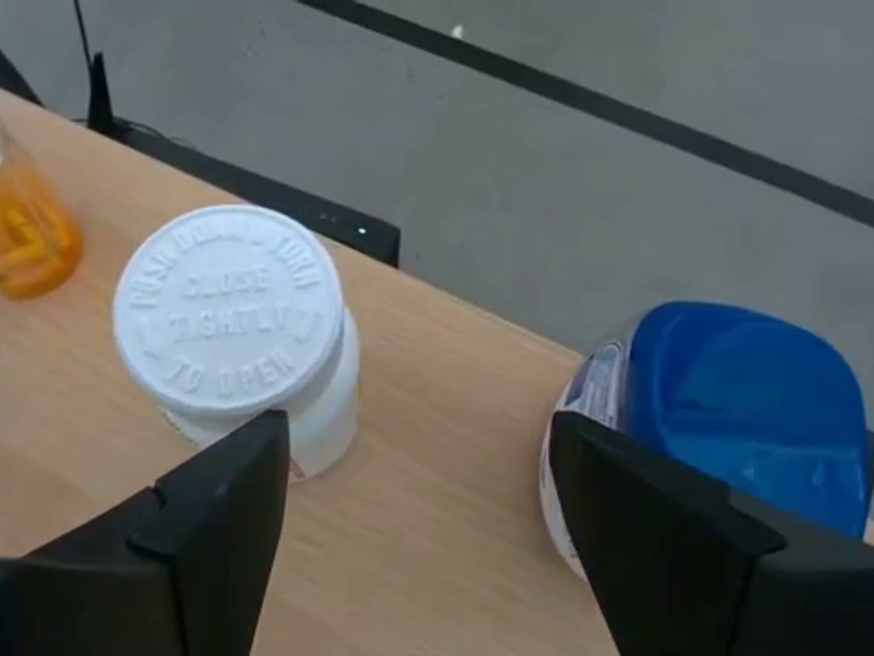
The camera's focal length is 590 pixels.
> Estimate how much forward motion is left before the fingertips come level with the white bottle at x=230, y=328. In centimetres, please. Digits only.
0.6
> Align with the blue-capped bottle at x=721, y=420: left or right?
right
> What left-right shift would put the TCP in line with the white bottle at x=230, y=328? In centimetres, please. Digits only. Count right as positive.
-3.6
